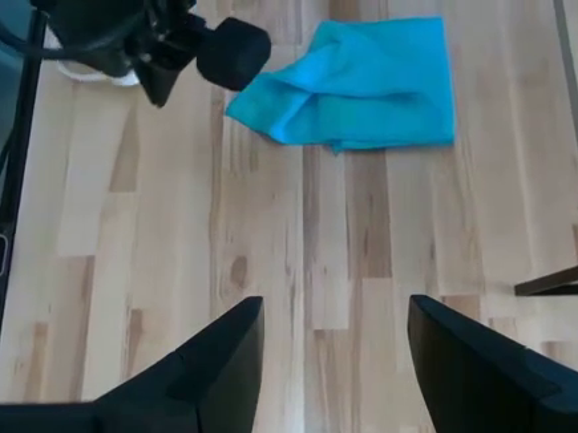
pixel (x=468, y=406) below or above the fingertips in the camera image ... below
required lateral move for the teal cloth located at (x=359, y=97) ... right
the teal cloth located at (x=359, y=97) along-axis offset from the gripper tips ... 38 cm
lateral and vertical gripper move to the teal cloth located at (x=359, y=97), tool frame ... right by 5 cm, up by 4 cm
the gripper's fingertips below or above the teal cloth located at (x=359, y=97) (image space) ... below
